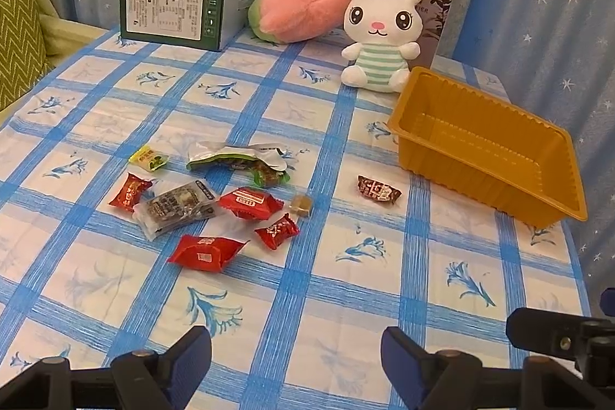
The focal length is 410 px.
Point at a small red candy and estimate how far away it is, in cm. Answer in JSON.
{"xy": [195, 252], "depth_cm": 36.1}
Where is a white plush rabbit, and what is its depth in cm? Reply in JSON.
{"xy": [384, 26], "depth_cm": 55.2}
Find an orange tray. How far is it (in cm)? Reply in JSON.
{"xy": [467, 140], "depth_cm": 58.0}
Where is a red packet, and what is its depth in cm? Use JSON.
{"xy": [247, 202], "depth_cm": 39.0}
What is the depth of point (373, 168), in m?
0.508
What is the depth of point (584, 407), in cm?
6.5
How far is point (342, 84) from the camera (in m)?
0.631
